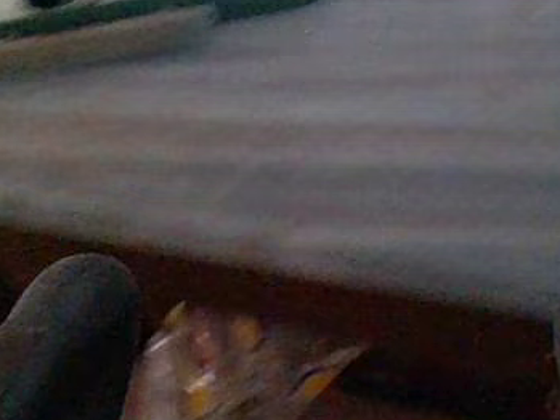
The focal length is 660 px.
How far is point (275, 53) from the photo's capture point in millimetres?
313

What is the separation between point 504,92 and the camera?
25.0 cm

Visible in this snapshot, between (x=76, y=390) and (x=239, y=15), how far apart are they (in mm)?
307

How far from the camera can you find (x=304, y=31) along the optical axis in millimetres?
332

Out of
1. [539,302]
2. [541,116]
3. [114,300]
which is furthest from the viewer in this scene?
[541,116]

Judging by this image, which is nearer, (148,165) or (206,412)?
(148,165)

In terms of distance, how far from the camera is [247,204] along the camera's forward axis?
218mm

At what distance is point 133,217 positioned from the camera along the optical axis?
0.23 metres

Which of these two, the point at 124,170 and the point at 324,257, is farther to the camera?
the point at 124,170

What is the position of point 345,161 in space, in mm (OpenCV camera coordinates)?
(23, -17, 227)

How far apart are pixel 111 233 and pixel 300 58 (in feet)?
0.40

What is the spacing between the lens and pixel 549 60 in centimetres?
26.6

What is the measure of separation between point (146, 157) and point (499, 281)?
139mm

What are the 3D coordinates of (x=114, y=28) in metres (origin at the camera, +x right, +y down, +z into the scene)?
(-0.083, -0.092, 0.343)

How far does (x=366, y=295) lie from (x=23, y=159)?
15.3 centimetres

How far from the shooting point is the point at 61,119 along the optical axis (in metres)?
0.29

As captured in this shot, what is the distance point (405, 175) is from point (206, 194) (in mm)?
68

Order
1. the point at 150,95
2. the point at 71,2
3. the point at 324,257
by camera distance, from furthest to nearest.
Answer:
the point at 71,2 > the point at 150,95 > the point at 324,257

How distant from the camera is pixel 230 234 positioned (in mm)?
214

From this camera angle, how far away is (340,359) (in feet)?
2.69

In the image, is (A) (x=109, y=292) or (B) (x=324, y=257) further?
(B) (x=324, y=257)

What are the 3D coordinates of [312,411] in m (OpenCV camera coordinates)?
(0.049, 0.304, 0.964)

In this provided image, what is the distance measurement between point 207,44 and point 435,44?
11.3 centimetres
